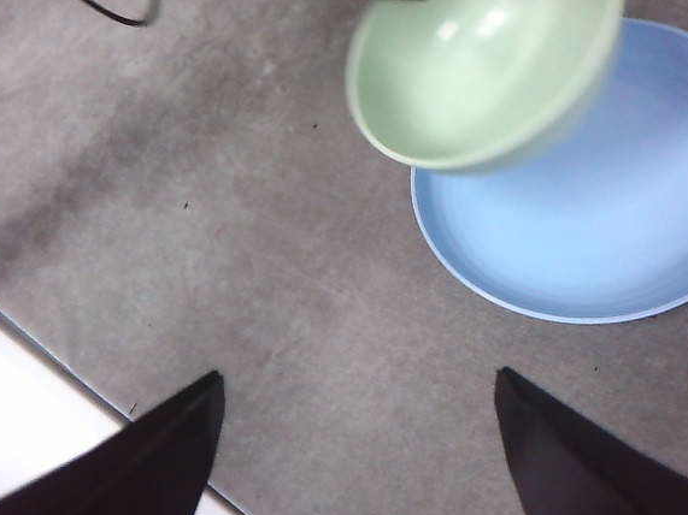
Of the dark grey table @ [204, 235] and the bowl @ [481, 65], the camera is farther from the dark grey table.
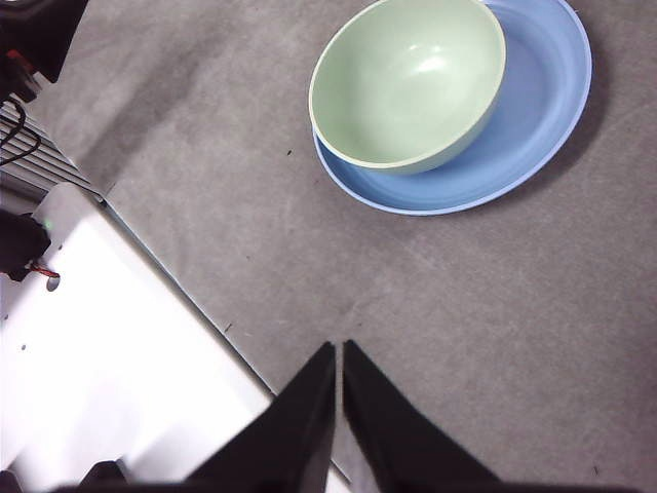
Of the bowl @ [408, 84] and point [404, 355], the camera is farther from the bowl @ [408, 84].
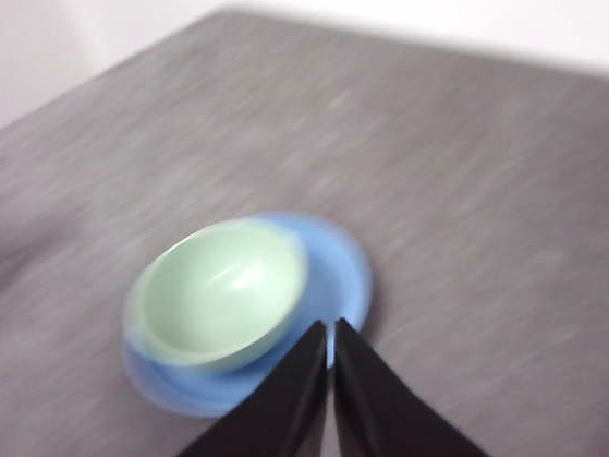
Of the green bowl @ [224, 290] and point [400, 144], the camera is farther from point [400, 144].
